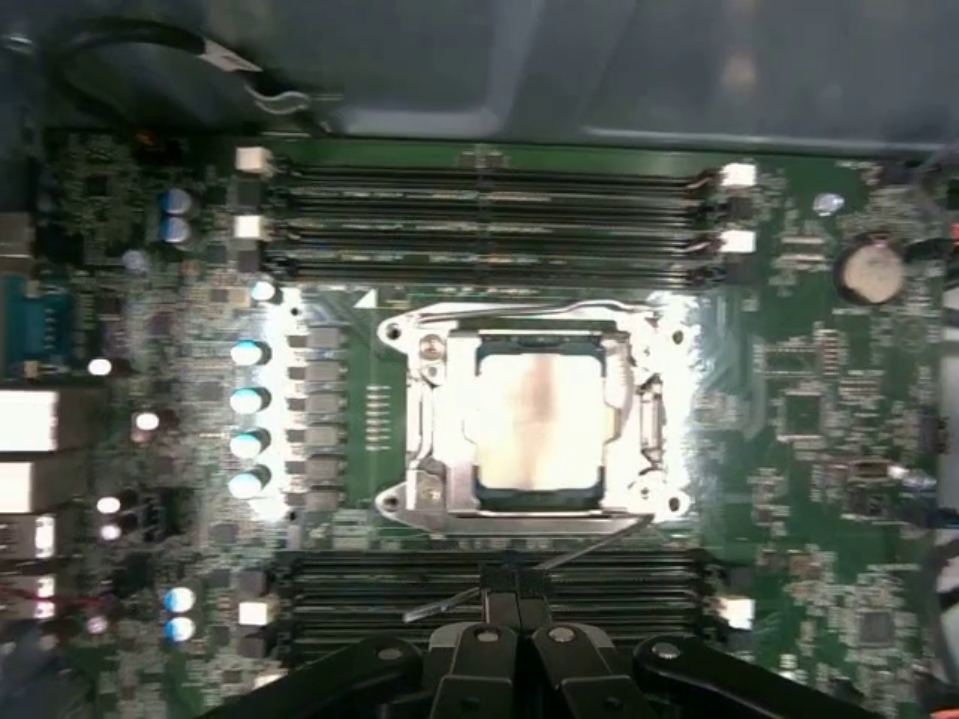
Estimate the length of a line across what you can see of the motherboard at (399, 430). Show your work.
Physical span ~ 29.5 cm
Edges: (12, 423), (941, 440)
Span in the image = sqrt((941 - 12)**2 + (440 - 423)**2) = 929 px
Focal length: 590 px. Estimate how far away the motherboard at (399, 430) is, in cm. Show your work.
Distance from the camera = focal length * physical span / span in the image = 590 * 29.5 / 929 = 18.7 cm
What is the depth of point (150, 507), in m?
0.184
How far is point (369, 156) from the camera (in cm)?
19.4
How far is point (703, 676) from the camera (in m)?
0.101
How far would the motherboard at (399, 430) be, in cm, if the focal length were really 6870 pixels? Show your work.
Distance from the camera = focal length * physical span / span in the image = 6870 * 29.5 / 929 = 218.2 cm
